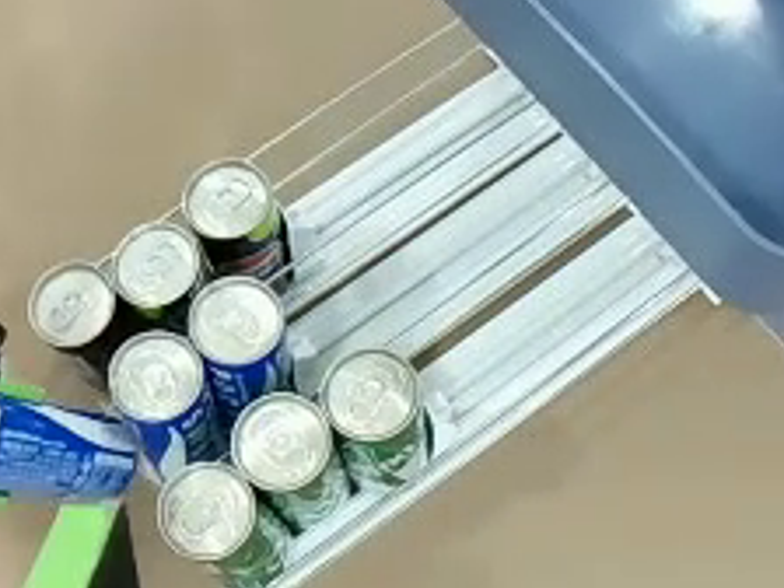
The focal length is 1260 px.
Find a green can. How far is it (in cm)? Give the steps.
Position in the image: (372, 397)
Opposite edges: (332, 433), (422, 404)
Size in the image = √((422 - 332)² + (433 - 404)²) = 95 px
Actual size ≈ 4.9 cm
Depth = focal length × actual size / size in the image = 1260 × 4.9 / 95 = 65.0 cm
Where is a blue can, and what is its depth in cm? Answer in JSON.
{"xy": [54, 456], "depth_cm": 62.0}
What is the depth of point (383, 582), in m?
0.739
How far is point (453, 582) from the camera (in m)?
0.737
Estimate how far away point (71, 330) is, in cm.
68.4
